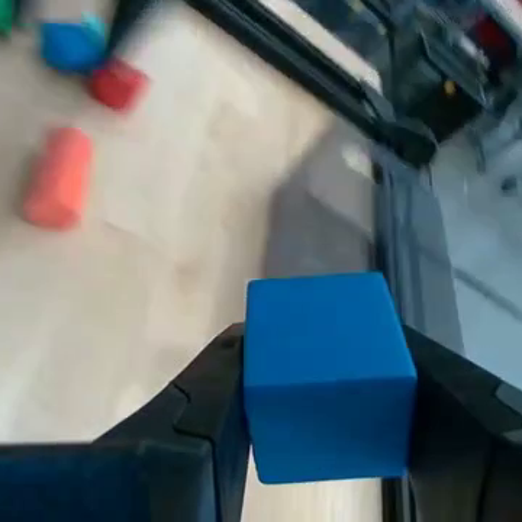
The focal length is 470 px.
**Question:** Looking at the picture, what's the actual width of the blue cube at (329, 369)? Measure in meters. Digits only.
**Answer:** 0.029

**Question:** Depth to the blue cube at (329, 369), please. Measure in meters. Digits only.
**Answer:** 0.081

**Question:** Please, the length of the blue cube at (329, 369)? Measure in meters. Digits only.
**Answer:** 0.041

